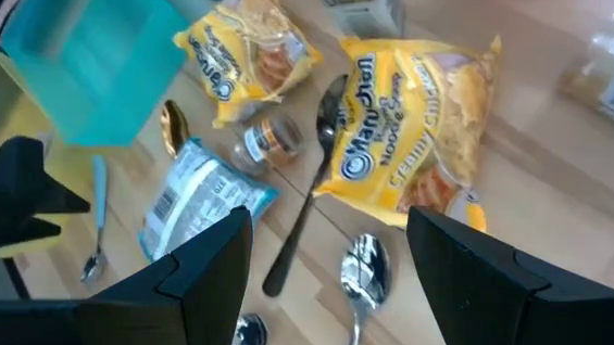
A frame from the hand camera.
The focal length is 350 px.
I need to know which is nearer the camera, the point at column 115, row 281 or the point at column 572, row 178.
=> the point at column 572, row 178
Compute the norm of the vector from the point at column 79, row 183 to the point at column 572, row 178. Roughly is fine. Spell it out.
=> five hundred fifteen millimetres
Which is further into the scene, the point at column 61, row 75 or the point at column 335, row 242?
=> the point at column 61, row 75
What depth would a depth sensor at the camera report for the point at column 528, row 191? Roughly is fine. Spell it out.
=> two hundred forty-five millimetres
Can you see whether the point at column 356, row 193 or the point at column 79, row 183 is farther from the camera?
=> the point at column 79, row 183
